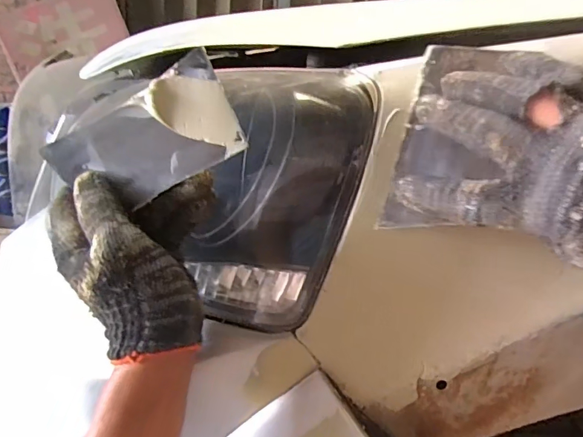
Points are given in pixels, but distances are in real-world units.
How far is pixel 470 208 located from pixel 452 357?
0.12 meters

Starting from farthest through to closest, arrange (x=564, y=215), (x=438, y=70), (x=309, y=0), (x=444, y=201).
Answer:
(x=309, y=0)
(x=438, y=70)
(x=444, y=201)
(x=564, y=215)

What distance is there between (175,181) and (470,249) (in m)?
0.20

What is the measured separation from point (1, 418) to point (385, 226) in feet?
1.36

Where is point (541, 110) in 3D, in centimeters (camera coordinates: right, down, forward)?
(13.2, -5.7, 22.4)

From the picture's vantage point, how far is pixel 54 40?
6.104ft

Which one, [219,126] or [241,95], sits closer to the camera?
[219,126]

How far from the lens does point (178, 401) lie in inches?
10.25

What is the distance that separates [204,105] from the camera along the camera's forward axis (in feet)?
0.85

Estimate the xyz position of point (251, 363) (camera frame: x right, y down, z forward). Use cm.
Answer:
(-2.9, 10.5, 30.3)

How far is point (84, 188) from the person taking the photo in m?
0.26

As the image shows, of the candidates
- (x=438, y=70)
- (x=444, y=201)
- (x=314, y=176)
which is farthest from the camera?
(x=314, y=176)

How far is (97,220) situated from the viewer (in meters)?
0.25

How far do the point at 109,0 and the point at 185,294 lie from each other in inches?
85.07

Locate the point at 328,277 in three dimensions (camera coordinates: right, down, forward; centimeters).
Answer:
(2.6, 4.1, 29.5)

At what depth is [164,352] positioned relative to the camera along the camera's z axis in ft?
0.81

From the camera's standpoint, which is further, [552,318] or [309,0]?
[309,0]

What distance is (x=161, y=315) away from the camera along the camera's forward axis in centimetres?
24.6

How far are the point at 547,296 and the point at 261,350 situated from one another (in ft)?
0.66

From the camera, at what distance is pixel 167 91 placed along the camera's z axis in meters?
0.26

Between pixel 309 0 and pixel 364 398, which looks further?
pixel 309 0

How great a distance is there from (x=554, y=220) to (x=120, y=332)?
0.24 meters

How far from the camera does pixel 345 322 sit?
29.7cm
